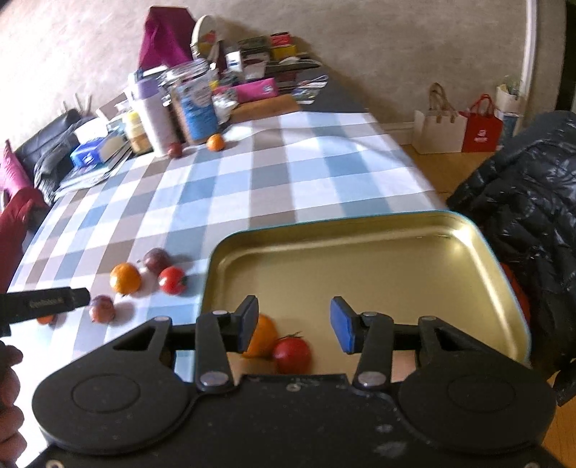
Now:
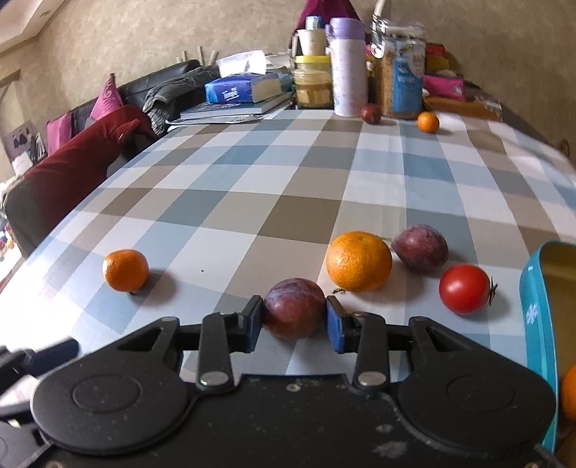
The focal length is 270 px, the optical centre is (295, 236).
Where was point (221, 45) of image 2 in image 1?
[92, 88]
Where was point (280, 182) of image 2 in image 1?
[108, 234]
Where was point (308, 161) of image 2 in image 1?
[126, 212]
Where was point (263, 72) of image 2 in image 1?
[105, 134]
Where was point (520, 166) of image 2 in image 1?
[291, 153]
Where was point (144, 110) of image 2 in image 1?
[35, 184]
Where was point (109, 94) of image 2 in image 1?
[8, 161]
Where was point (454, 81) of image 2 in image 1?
[265, 81]
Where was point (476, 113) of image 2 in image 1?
[274, 110]
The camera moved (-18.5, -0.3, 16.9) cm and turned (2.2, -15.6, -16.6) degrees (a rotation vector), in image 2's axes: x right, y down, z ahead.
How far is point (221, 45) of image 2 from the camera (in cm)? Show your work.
Match in image 1: (92, 88)
Lens distortion: too large to triangulate
Estimated depth ≈ 142.2 cm
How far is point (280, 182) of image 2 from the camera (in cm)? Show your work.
Match in image 1: (108, 234)
Lens distortion: too large to triangulate
Estimated depth ≈ 30.3 cm
